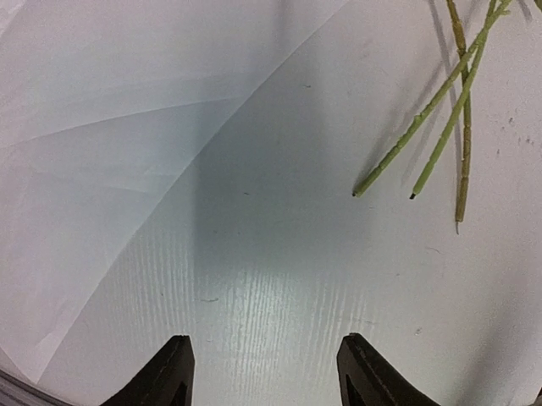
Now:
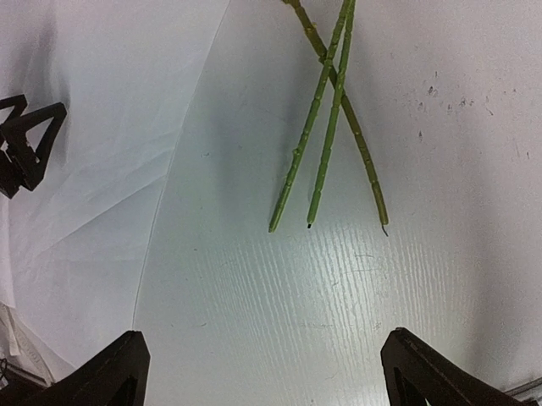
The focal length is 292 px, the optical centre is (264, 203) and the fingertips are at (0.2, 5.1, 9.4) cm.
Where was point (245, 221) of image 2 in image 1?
[326, 174]
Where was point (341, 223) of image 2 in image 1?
[422, 209]
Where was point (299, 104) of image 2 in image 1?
[416, 81]
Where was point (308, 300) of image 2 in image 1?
[364, 289]
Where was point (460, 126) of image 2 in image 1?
[522, 158]
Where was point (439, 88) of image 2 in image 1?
[516, 122]
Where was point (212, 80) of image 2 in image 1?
[340, 22]
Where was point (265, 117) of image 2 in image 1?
[382, 77]
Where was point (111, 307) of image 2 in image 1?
[75, 250]
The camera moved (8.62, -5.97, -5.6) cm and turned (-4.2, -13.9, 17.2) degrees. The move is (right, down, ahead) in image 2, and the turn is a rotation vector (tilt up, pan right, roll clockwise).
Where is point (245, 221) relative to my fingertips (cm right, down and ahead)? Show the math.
In image 1: (326, 174)
Lens distortion: small
Corrected for the turn = (326, 174) rotated by (4.2, 13.9, -17.2) degrees = (390, 119)
Disparity in x = 390 − 245 = 145 px
Pixels from centre = 390 − 264 = 126 px
Depth = (focal length × move right − pixels from centre × move ahead) ÷ disparity = (292 × 8.62 − 126 × (-5.6)) ÷ 145 = (2517.04 − (-705.6)) ÷ 145 = 3222.64 ÷ 145 = 22.2 cm
Right of the camera = (x − centre x) × depth ÷ focal length = (245 − 264) × 22.2 ÷ 292 = -1.4 cm
Down from the camera = (y − centre y) × depth ÷ focal length = (221 − 203) × 22.2 ÷ 292 = 1.4 cm
From the fingertips = (right, down, depth) − fingertips = (-1.4, 1.4, 22.2) − (0.2, 5.1, 9.4) = (-1.6, -3.7, 12.8) cm
Between the fingers? no
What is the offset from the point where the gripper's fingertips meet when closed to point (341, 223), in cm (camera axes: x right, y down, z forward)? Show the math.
In image 1: (422, 209)
Lens distortion: too large to triangulate
Depth ≈ 20.2 cm
Right of the camera = (x − centre x) × depth ÷ focal length = (341 − 264) × 20.2 ÷ 292 = 5.3 cm
Down from the camera = (y − centre y) × depth ÷ focal length = (223 − 203) × 20.2 ÷ 292 = 1.4 cm
From the fingertips = (right, down, depth) − fingertips = (5.3, 1.4, 20.2) − (0.2, 5.1, 9.4) = (5.1, -3.7, 10.8) cm
Between the fingers? no
